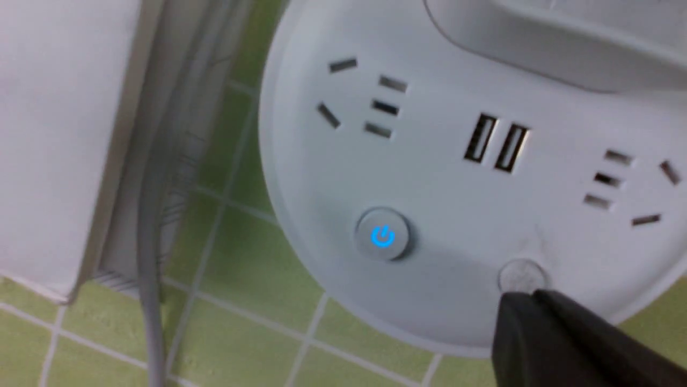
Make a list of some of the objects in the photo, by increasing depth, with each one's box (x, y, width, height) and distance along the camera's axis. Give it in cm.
- white round power strip: [260, 0, 427, 356]; 13.8 cm
- gray cable: [137, 0, 98, 387]; 16.3 cm

